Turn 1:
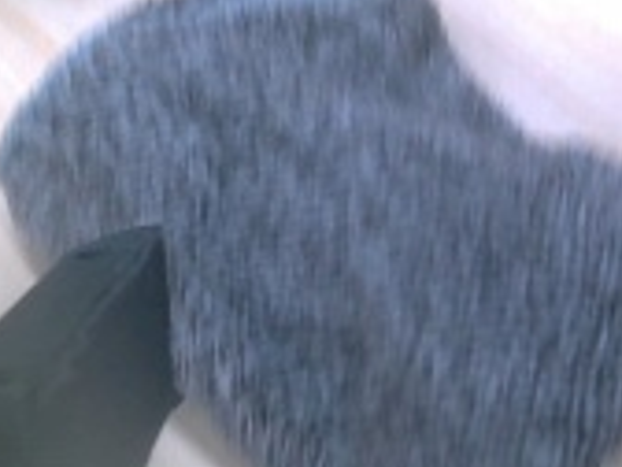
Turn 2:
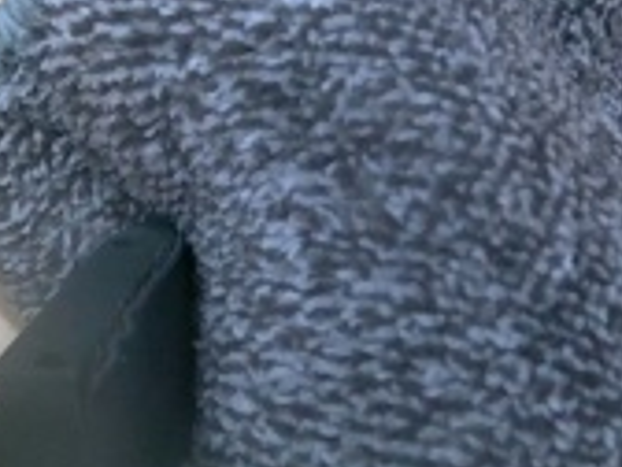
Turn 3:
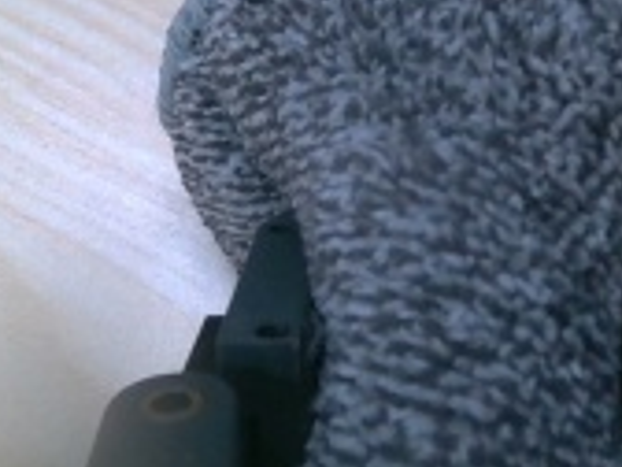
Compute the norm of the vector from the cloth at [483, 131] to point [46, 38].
4.6 inches
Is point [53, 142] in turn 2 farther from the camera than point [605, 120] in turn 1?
nope
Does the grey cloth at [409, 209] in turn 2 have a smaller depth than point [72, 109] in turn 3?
yep
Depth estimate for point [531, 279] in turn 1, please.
6.6 inches
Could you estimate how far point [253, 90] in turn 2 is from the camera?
3.2 inches
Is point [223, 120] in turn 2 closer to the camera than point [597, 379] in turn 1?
yep
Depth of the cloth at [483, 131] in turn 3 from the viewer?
3.0 inches
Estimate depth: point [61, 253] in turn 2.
3.7 inches
